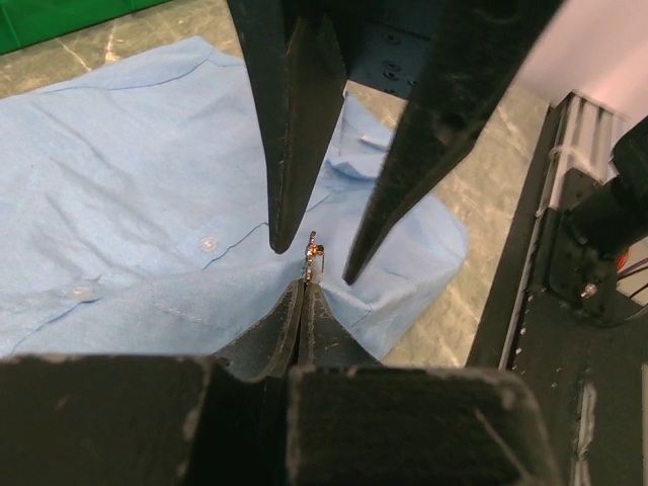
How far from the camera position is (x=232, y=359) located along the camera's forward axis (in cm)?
7.8

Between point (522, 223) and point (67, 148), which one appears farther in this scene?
point (522, 223)

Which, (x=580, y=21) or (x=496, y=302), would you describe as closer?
(x=496, y=302)

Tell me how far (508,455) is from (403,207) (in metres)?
0.101

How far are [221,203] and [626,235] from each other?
1.231ft

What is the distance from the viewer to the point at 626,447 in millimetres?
306

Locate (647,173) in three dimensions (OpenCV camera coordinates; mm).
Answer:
(268, -59, 324)

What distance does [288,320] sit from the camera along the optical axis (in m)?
0.104

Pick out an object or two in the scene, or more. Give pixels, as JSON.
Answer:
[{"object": "brooch", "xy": [315, 251]}]

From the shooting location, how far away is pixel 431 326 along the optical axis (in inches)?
12.75

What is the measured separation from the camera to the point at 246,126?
1.223ft

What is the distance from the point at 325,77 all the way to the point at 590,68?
0.608 meters

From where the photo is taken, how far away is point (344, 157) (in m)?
0.374

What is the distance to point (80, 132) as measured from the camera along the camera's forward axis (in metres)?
0.316

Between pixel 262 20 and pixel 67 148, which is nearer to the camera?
pixel 262 20

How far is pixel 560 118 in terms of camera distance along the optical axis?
56.7 centimetres

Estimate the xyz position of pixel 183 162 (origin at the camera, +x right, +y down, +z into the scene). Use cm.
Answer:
(-11.6, -6.9, 32.9)

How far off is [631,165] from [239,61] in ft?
1.289
